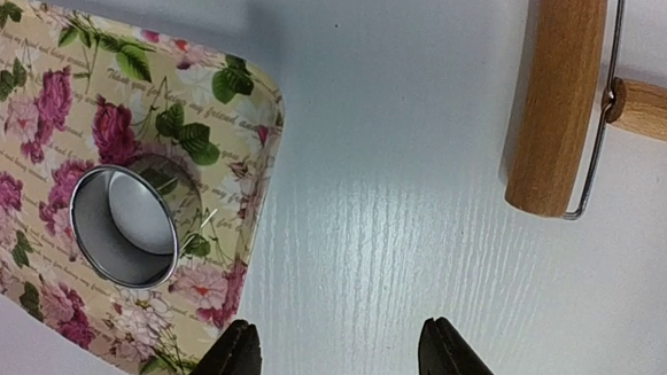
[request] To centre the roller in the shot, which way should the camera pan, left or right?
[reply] right
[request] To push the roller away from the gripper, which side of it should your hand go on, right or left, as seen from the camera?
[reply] left
